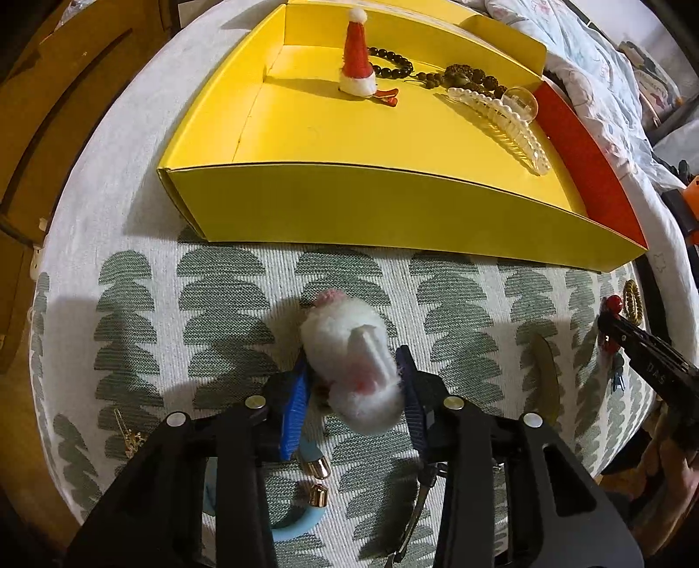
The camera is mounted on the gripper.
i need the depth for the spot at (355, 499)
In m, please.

0.109

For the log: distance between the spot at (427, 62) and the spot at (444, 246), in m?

0.256

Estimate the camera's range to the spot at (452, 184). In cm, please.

9.0

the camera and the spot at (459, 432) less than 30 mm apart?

nope

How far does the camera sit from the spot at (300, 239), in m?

0.128

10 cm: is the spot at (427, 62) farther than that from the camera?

yep

